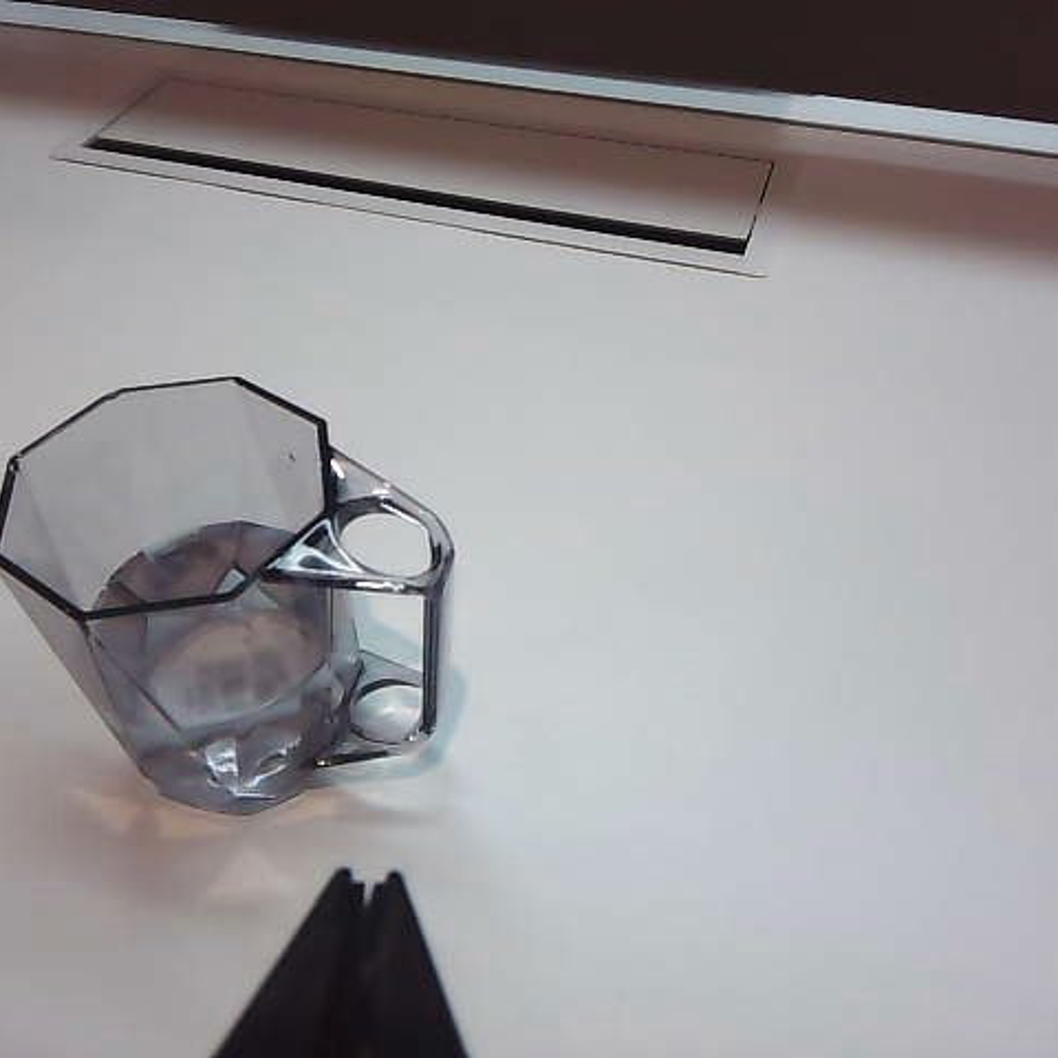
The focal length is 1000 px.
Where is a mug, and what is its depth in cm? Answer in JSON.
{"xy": [168, 545], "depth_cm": 28.3}
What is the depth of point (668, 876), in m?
0.272
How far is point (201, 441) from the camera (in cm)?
26.9
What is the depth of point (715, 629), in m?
0.327
